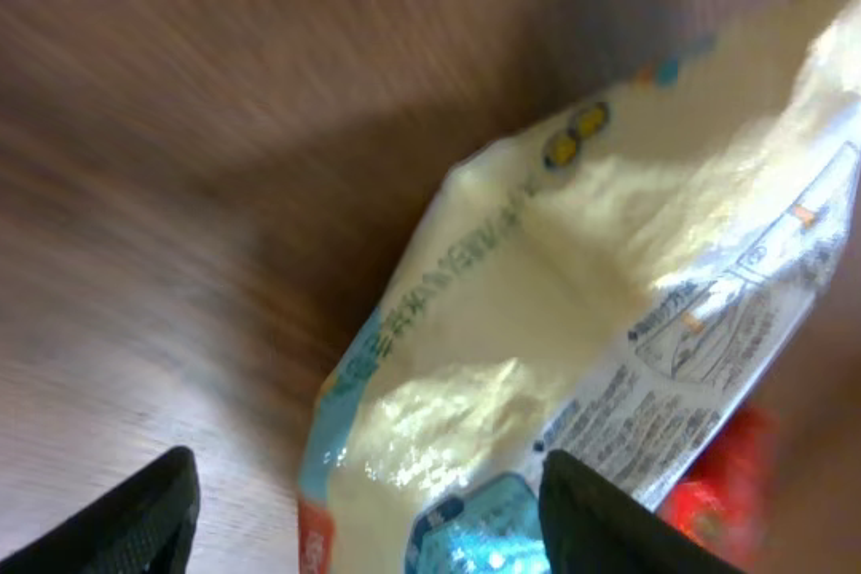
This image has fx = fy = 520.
Q1. Check: the snack bag at pixel (614, 271) lies to the left of the end effector? Write 1 for yes and 0 for no.
A1. 0

Q2. How far from the camera would you say the snack bag at pixel (614, 271) is (cm)?
A2. 12.0

Q3. Compute the up-down displacement of the snack bag at pixel (614, 271) from the gripper's pointing axis in the end effector's frame. (Unit: cm) Count down as positive.
A3. -2.4

